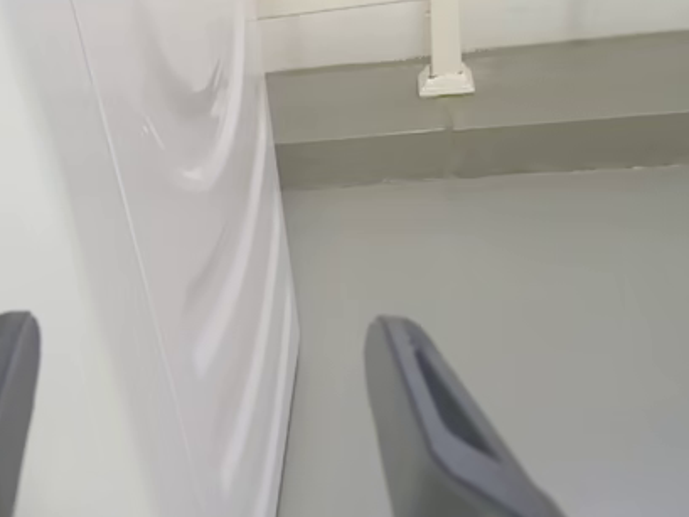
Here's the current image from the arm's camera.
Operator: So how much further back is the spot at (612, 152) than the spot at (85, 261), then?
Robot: About 84 centimetres.
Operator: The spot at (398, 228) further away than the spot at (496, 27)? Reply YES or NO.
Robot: NO.
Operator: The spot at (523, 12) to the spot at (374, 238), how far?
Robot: About 45 centimetres.
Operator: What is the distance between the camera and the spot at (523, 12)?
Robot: About 128 centimetres.
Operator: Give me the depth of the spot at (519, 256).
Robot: About 101 centimetres.
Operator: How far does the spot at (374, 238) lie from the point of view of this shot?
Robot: About 108 centimetres.
